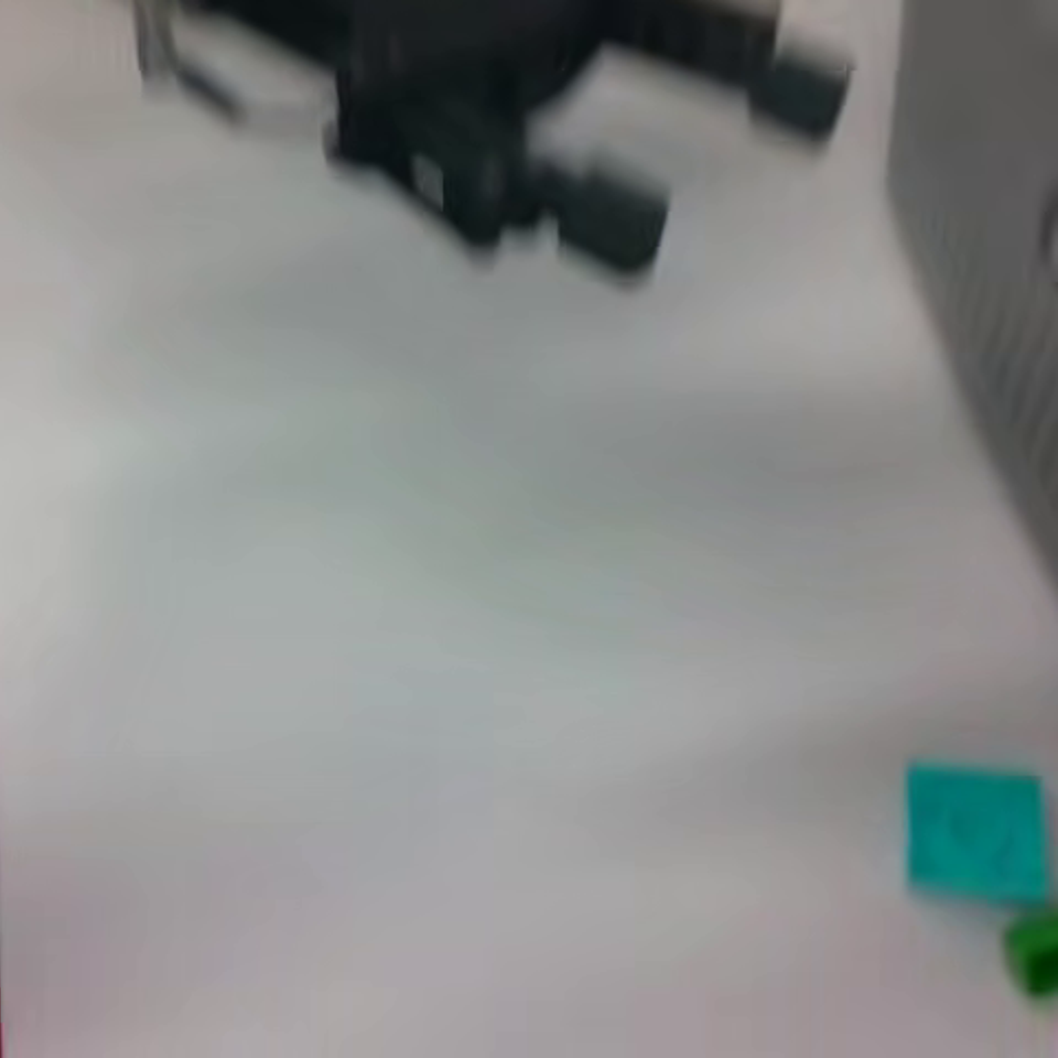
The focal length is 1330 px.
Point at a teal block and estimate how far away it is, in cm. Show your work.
Location: (975, 829)
Endpoints: (977, 768), (977, 900)
Apparent size = 900 - 768 = 132 px
Real size ≈ 3.3 cm
Distance = focal length × real size / apparent size = 1330 × 3.3 / 132 = 33.2 cm
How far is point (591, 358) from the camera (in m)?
0.457
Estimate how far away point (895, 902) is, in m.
0.339
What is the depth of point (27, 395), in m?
0.500
